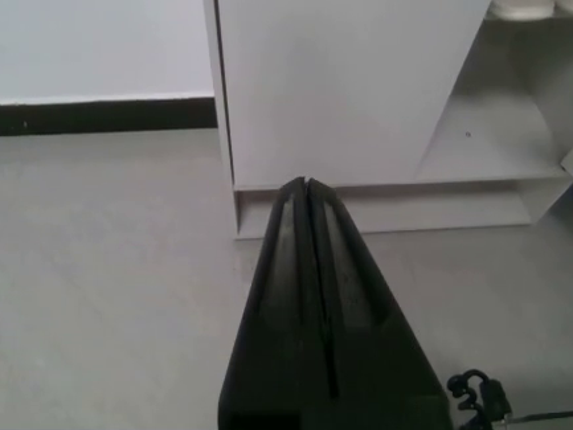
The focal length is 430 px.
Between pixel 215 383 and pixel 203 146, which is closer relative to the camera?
pixel 215 383

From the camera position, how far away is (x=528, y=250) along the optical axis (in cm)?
79.2

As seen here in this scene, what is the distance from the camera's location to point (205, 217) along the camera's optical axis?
78.8cm

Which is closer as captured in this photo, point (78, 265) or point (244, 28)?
point (244, 28)

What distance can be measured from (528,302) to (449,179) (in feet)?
0.859

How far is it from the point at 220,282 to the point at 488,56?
0.655 metres

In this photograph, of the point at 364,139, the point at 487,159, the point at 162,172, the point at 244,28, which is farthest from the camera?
the point at 162,172

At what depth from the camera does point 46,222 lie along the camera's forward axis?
759mm

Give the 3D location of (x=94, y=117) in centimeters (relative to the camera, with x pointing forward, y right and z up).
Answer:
(84.1, -38.7, 19.6)

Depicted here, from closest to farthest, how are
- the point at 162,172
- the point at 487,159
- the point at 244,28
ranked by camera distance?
1. the point at 244,28
2. the point at 487,159
3. the point at 162,172

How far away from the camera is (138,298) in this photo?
695 millimetres

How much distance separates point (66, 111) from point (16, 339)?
1.435 feet

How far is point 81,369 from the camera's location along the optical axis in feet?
2.049

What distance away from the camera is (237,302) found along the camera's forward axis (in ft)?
2.305

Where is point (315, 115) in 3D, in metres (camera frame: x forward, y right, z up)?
(0.539, 0.034, 0.124)

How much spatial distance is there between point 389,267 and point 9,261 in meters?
0.655

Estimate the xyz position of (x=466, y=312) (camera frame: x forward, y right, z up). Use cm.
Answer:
(71.7, 29.5, -16.2)

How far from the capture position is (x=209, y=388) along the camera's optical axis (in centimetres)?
62.5

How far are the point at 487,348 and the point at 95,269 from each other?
65.3 cm

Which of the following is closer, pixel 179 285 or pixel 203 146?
pixel 179 285

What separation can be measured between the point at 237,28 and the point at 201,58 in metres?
0.372

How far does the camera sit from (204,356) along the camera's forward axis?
0.650 m

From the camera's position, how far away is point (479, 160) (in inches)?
27.38
